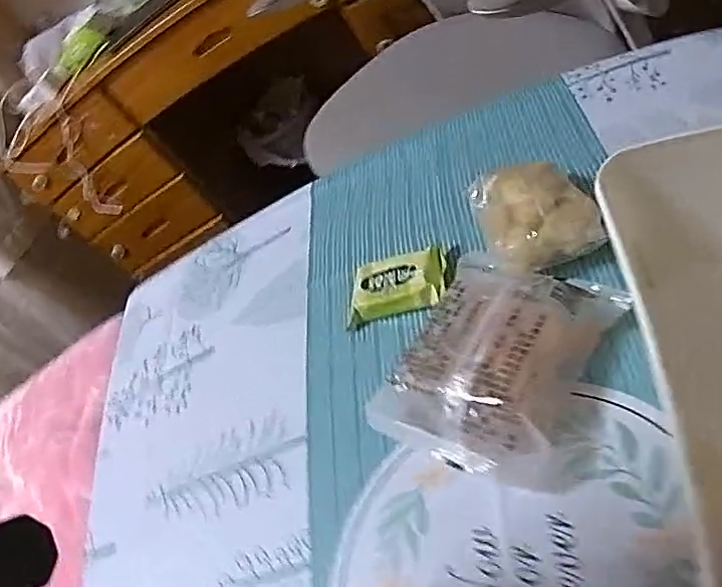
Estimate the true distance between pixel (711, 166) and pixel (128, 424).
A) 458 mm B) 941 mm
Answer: A) 458 mm
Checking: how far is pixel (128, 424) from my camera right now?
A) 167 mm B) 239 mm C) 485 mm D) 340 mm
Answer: C) 485 mm
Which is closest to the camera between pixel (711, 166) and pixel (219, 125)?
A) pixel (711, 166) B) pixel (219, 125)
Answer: A) pixel (711, 166)
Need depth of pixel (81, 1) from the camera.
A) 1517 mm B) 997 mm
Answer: A) 1517 mm
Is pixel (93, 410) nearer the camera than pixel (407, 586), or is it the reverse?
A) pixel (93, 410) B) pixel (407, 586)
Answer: B) pixel (407, 586)
